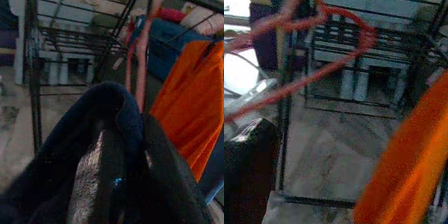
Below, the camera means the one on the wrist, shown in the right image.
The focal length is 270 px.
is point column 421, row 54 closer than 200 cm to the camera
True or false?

true

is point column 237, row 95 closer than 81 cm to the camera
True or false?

false

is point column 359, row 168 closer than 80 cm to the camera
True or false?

false

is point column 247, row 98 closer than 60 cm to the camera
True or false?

false

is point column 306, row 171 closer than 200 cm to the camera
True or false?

true

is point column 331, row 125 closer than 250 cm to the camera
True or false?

true

